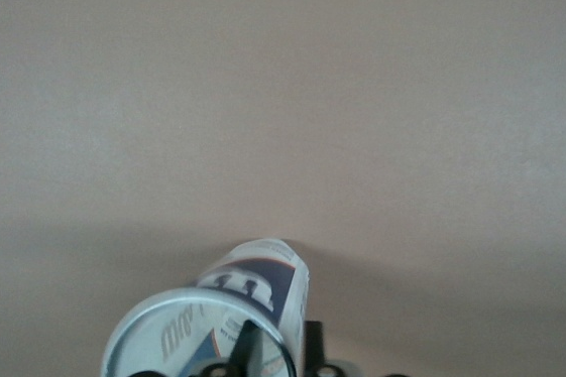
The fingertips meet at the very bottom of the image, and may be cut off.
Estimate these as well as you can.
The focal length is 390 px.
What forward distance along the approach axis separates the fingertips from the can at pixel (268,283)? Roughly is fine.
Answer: Roughly 0.04 meters ahead of the tips.
